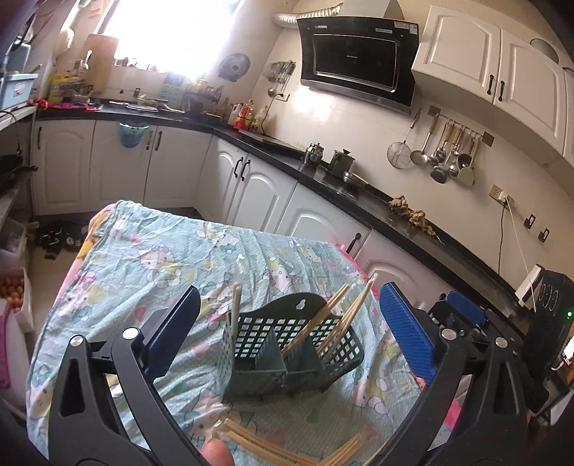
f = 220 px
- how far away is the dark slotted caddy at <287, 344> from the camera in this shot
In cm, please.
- 27.1 cm.
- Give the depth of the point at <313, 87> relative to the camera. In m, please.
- 1.456 m.
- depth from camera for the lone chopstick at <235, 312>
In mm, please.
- 198 mm.
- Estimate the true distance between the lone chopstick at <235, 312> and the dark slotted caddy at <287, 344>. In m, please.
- 0.117 m.
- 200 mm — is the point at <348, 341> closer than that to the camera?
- No.
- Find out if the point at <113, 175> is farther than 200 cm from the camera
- No.
